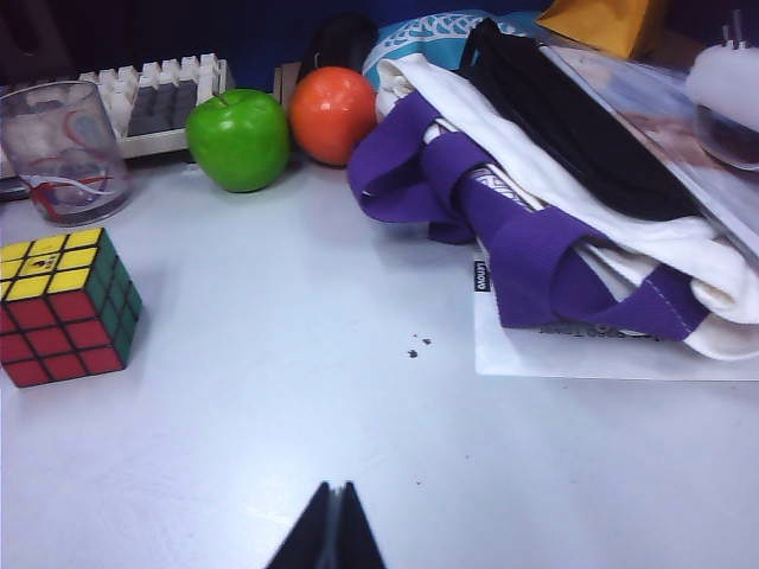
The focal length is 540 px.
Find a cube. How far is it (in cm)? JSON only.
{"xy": [69, 296], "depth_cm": 26.4}
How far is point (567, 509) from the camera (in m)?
0.22
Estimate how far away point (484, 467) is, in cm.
23.4
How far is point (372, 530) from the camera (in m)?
0.22
